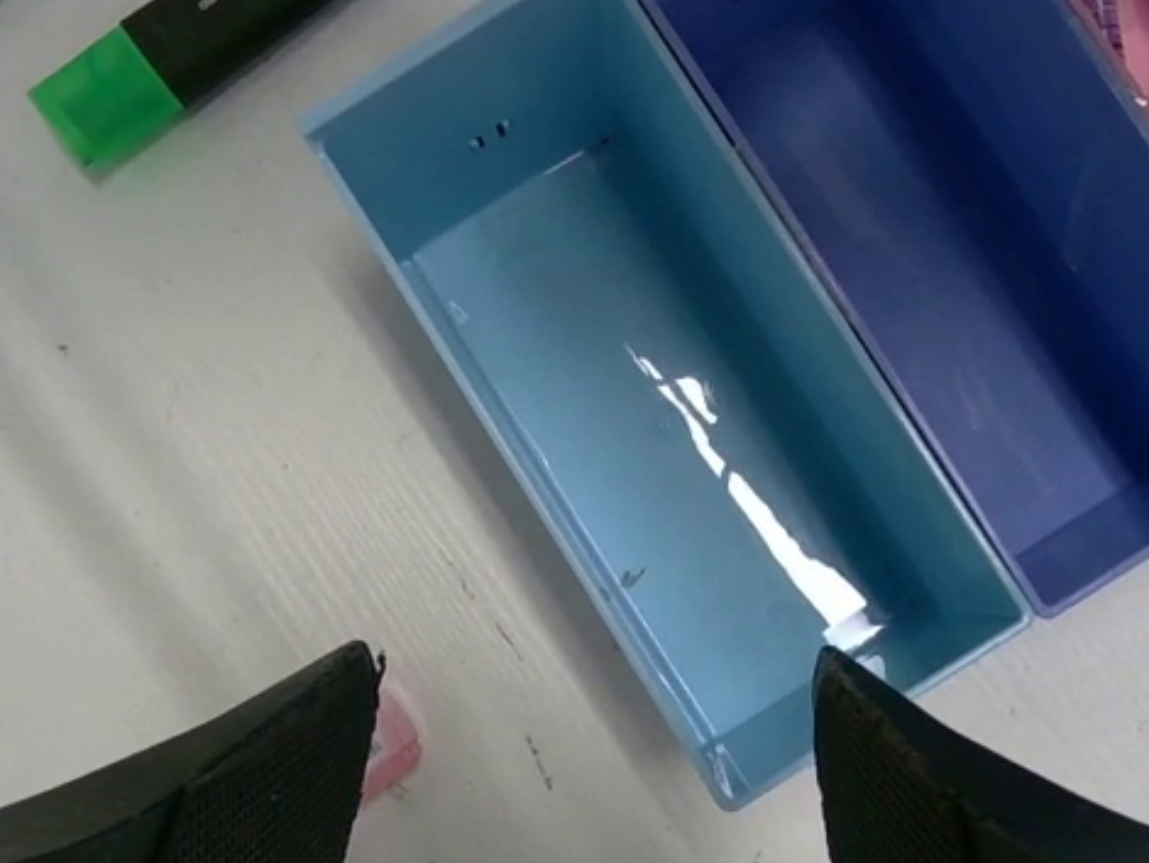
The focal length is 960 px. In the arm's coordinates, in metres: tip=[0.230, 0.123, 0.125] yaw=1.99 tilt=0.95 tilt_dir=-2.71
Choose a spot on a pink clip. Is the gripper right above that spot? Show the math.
Pink clip: pixel (394, 737)
Spot straight below the gripper: (613, 646)
Gap right in the picture ≈ -0.058 m
Gap up in the picture ≈ -0.025 m
Picture right, in the arm's axes = (cos(yaw), sin(yaw)) = (cos(1.99), sin(1.99)) = (-0.407, 0.913)
Picture up, in the arm's axes = (-sin(yaw), cos(yaw)) = (-0.913, -0.407)
Move = gap right × picture right + gap up × picture up = -0.058 × (-0.407, 0.913) + (-0.025) × (-0.913, -0.407) = (0.046, -0.043) m
Goal = tip + move = (0.230, 0.123) + (0.046, -0.043) = (0.276, 0.080) m
Distance to move = √(0.046² + (-0.043)²) = 0.063 m
Lined up (within 0.02 m)? 0.063 ≥ 0.02, so no
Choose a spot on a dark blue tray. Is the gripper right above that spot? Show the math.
Dark blue tray: pixel (952, 277)
Spot straight below the gripper: (613, 646)
Gap right in the picture ≈ 0.091 m
Gap up in the picture ≈ 0.102 m
Picture right, in the arm's axes = (cos(yaw), sin(yaw)) = (cos(1.99), sin(1.99)) = (-0.407, 0.913)
Picture up, in the arm's axes = (-sin(yaw), cos(yaw)) = (-0.913, -0.407)
Move = gap right × picture right + gap up × picture up = 0.091 × (-0.407, 0.913) + 0.102 × (-0.913, -0.407) = (-0.130, 0.042) m
Goal = tip + move = (0.230, 0.123) + (-0.130, 0.042) = (0.100, 0.165) m
Distance to move = √((-0.130)² + 0.042²) = 0.137 m
Lined up (within 0.02 m)? 0.137 ≥ 0.02, so no
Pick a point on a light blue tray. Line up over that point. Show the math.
Light blue tray: pixel (492, 235)
Spot straight below the gripper: (613, 646)
Gap right in the picture ≈ -0.035 m
Gap up in the picture ≈ 0.113 m
Picture right, in the arm's axes = (cos(yaw), sin(yaw)) = (cos(1.99), sin(1.99)) = (-0.407, 0.913)
Picture up, in the arm's axes = (-sin(yaw), cos(yaw)) = (-0.913, -0.407)
Move = gap right × picture right + gap up × picture up = -0.035 × (-0.407, 0.913) + 0.113 × (-0.913, -0.407) = (-0.089, -0.078) m
Goal = tip + move = (0.230, 0.123) + (-0.089, -0.078) = (0.141, 0.045) m
Distance to move = √((-0.089)² + (-0.078)²) = 0.118 m
Lined up before the move (within 0.02 m)? 0.118 ≥ 0.02, so no
